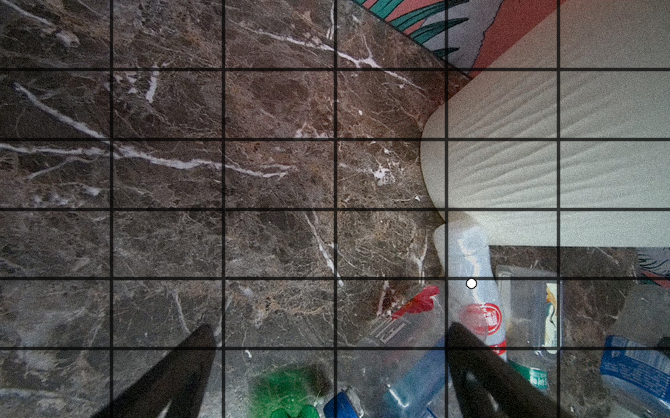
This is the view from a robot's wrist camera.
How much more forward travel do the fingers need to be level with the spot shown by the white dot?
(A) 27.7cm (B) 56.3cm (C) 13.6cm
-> C
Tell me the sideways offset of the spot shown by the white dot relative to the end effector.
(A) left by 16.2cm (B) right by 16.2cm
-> B
